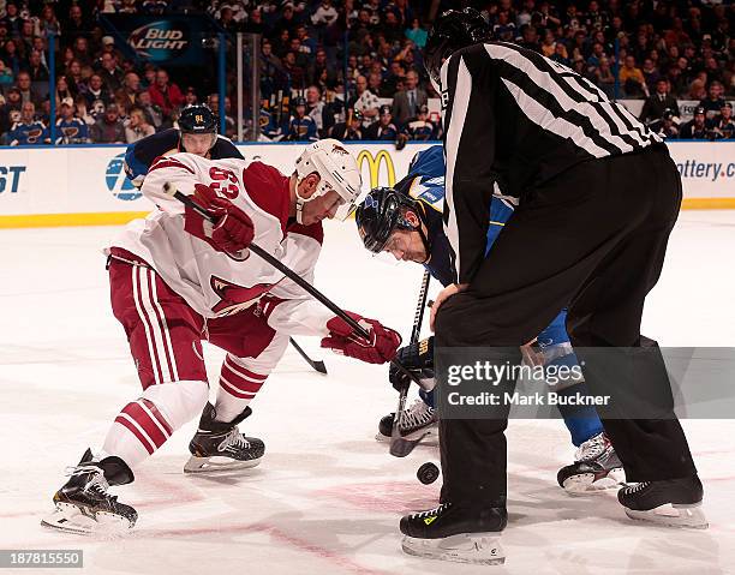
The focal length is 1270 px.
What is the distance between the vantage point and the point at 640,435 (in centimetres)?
309

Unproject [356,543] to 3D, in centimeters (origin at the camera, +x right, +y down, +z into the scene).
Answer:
(-3, 61, 302)

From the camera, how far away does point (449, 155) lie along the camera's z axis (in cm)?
274

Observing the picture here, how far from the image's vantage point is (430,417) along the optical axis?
404cm

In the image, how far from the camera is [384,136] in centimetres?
1205

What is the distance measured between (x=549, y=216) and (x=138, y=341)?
43.8 inches

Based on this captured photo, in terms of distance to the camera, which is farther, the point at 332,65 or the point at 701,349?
the point at 332,65

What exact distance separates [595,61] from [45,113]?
247 inches

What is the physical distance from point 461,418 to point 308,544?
0.51 meters

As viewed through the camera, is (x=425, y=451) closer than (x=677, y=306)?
Yes

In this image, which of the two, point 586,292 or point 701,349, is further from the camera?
point 701,349

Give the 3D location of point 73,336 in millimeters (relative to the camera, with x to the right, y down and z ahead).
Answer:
(-1363, 229, 5906)

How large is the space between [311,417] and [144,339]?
1.28 metres

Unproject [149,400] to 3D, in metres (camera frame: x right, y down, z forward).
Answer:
(-0.53, 0.27, 3.08)

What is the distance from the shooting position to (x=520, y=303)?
2.79 meters

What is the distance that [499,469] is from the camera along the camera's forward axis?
2859 millimetres

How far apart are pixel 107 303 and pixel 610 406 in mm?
4236

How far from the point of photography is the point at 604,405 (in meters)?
3.11

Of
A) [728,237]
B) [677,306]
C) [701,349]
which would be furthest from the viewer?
[728,237]

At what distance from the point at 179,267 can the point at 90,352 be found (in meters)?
2.21

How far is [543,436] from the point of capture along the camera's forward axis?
13.4 feet

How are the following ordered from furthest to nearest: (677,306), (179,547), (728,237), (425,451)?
(728,237)
(677,306)
(425,451)
(179,547)

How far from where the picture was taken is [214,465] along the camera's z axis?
3709 millimetres
